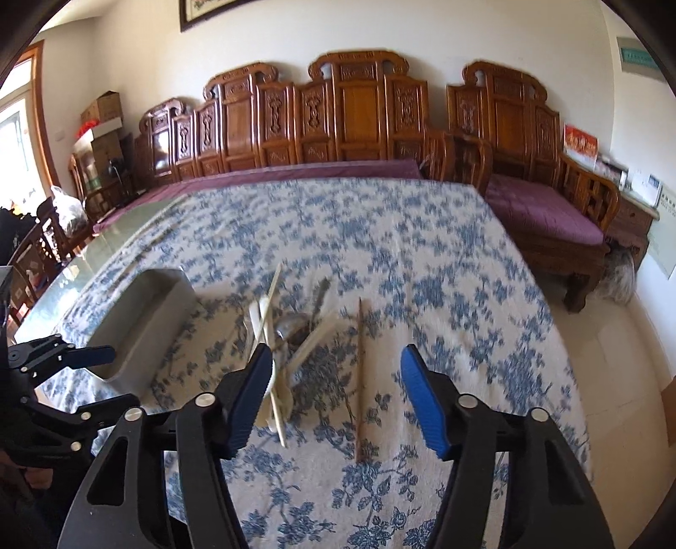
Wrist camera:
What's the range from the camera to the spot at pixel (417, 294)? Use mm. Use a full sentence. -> The camera is separated from the spot at pixel (417, 294) by 346 millimetres.
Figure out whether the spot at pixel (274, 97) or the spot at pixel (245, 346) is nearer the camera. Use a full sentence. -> The spot at pixel (245, 346) and the spot at pixel (274, 97) differ in depth, and the closer of them is the spot at pixel (245, 346).
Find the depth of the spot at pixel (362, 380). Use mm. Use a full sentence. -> From the viewpoint of this photo, the spot at pixel (362, 380) is 259 millimetres away.
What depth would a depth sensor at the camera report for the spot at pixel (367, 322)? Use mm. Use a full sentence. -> The range from the camera to the spot at pixel (367, 322) is 318 millimetres.
